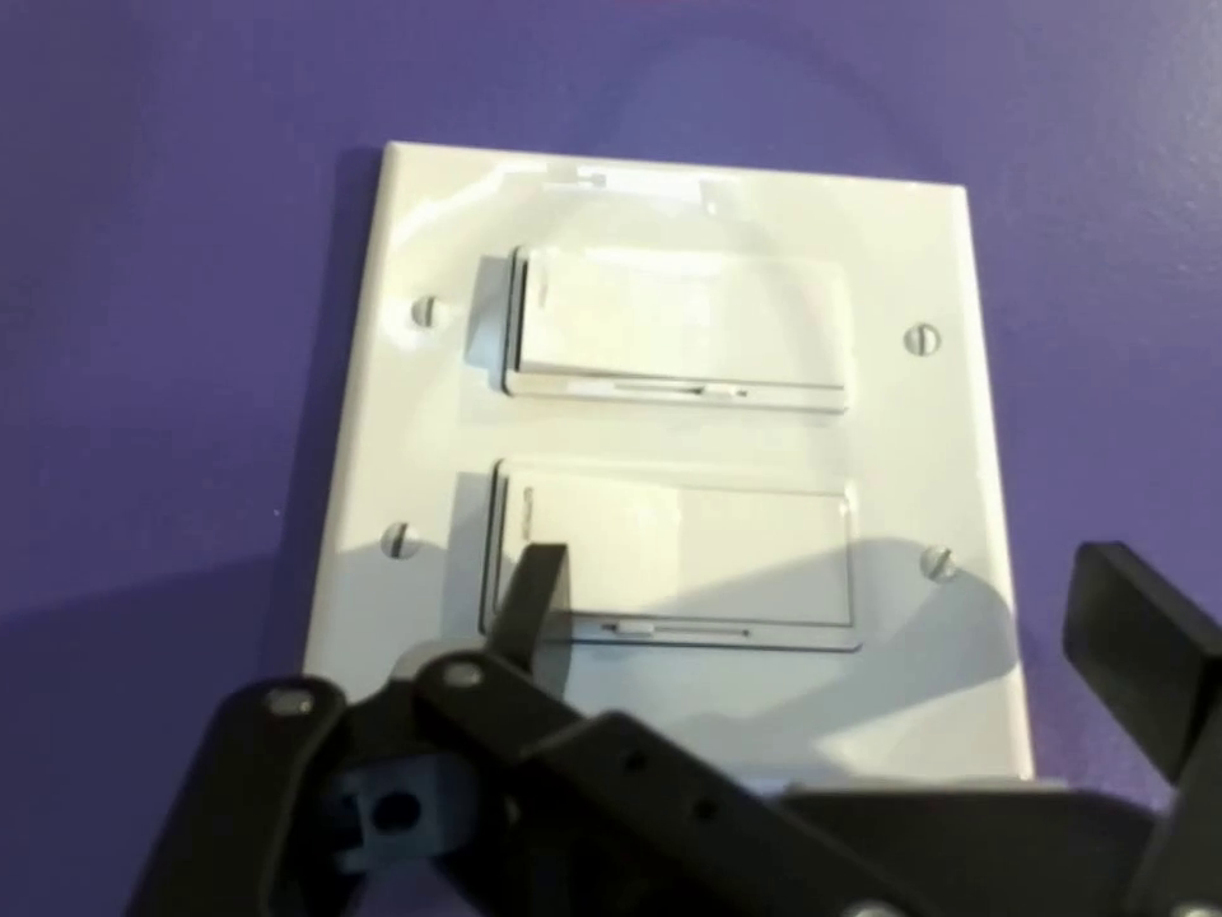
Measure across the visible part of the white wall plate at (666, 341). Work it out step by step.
Actual span: about 12.4 cm
Opposite edges: (339, 444), (1000, 494)
Apparent span = sqrt((1000 - 339)^2 + (494 - 444)^2) = 663 px
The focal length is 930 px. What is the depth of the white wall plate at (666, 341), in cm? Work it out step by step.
Depth = focal length * actual span / apparent span = 930 * 12.4 / 663 = 17.4 cm
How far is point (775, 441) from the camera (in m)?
0.176
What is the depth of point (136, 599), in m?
0.161
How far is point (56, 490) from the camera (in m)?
0.166
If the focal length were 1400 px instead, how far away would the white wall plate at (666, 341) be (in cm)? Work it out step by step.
Depth = focal length * actual span / apparent span = 1400 * 12.4 / 663 = 26.2 cm
